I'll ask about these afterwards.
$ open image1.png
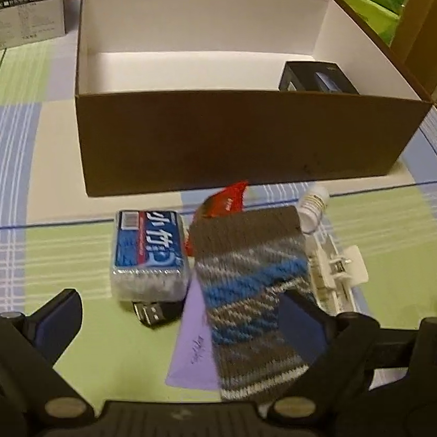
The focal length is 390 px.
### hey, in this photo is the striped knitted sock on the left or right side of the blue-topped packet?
right

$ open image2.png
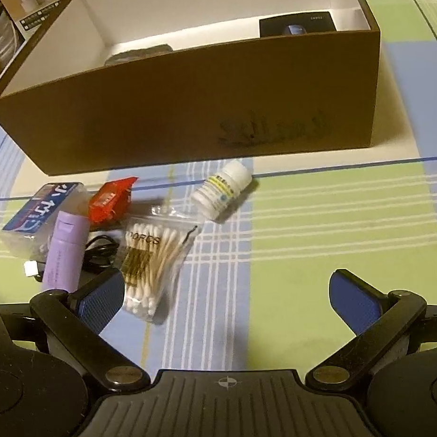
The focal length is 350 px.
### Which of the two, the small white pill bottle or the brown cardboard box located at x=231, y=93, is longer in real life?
brown cardboard box

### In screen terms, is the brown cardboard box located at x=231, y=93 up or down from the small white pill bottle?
up

